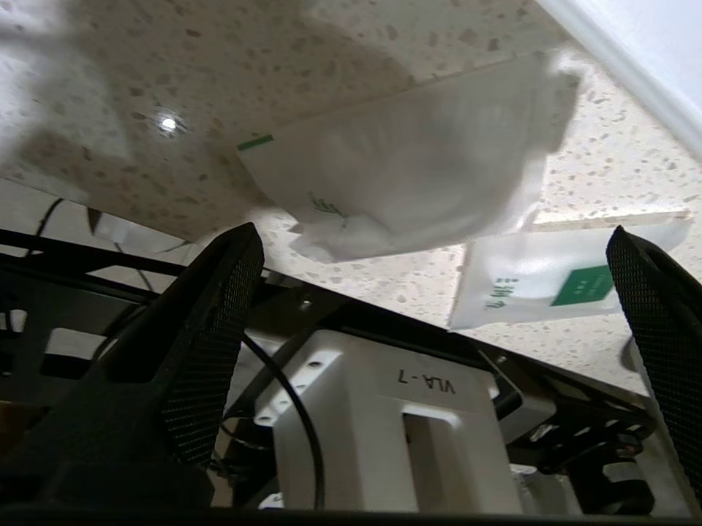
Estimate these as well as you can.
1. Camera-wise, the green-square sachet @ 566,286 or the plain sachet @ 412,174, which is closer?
the plain sachet
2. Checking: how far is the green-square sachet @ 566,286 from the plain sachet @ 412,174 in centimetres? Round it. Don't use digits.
nine centimetres
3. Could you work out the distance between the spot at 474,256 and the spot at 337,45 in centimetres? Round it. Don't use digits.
ten centimetres
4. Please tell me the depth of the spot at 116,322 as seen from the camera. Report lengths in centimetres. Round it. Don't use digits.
thirty-two centimetres
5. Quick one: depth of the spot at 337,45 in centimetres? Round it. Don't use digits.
thirteen centimetres
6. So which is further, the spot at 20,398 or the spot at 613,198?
the spot at 20,398
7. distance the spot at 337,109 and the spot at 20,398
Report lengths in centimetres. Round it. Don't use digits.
thirty-five centimetres
